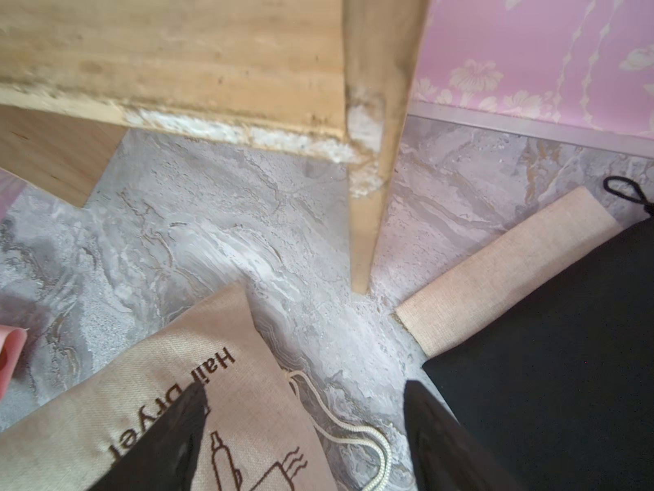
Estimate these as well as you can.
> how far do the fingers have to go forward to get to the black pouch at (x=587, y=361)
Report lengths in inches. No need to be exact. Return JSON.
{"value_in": 3}
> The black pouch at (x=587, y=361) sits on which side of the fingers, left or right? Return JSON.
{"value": "right"}
